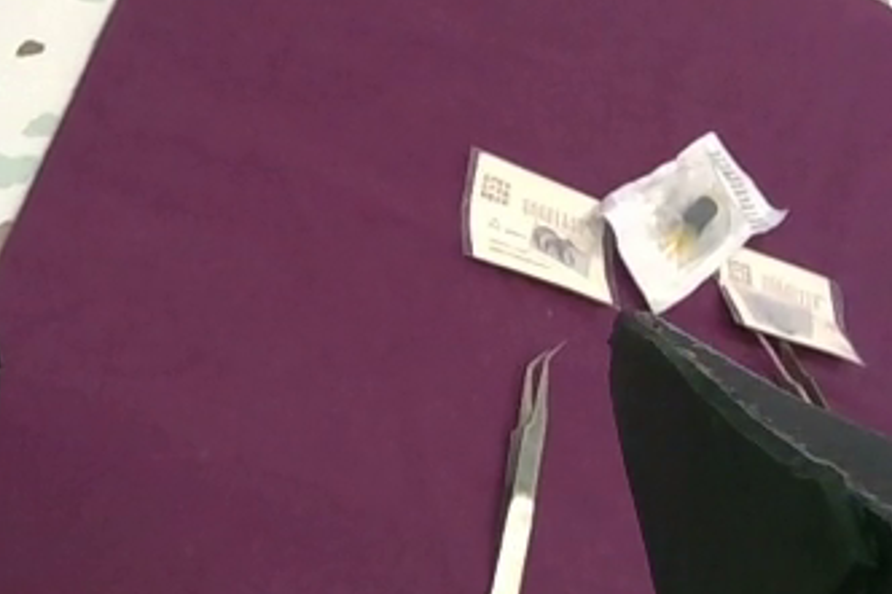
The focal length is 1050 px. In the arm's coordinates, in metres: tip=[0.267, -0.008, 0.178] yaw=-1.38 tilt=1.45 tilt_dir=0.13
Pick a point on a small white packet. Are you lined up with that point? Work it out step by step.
Small white packet: pixel (681, 219)
Going straight down, the gripper lands at: (55, 580)
Error right in the image ≈ 0.240 m
Error up in the image ≈ 0.168 m
Image right, in the arm's axes = (cos(yaw), sin(yaw)) = (cos(-1.38), sin(-1.38)) = (0.190, -0.982)
Image up, in the arm's axes = (-sin(yaw), cos(yaw)) = (0.982, 0.190)
Move = error right · image right + error up · image up = 0.240 · (0.190, -0.982) + 0.168 · (0.982, 0.190) = (0.211, -0.204) m
Target = tip + move = (0.267, -0.008) + (0.211, -0.204) = (0.478, -0.212) m
Distance to move = √(0.211² + (-0.204)²) = 0.293 m
Lined up (within 0.02 m)? 0.293 ≥ 0.02, so no
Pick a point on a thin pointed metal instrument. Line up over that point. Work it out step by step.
Thin pointed metal instrument: pixel (533, 417)
Going straight down, the gripper lands at: (55, 580)
Error right in the image ≈ 0.153 m
Error up in the image ≈ 0.065 m
Image right, in the arm's axes = (cos(yaw), sin(yaw)) = (cos(-1.38), sin(-1.38)) = (0.190, -0.982)
Image up, in the arm's axes = (-sin(yaw), cos(yaw)) = (0.982, 0.190)
Move = error right · image right + error up · image up = 0.153 · (0.190, -0.982) + 0.065 · (0.982, 0.190) = (0.093, -0.138) m
Target = tip + move = (0.267, -0.008) + (0.093, -0.138) = (0.360, -0.146) m
Distance to move = √(0.093² + (-0.138)²) = 0.166 m
Lined up before the move (within 0.02 m)? 0.166 ≥ 0.02, so no
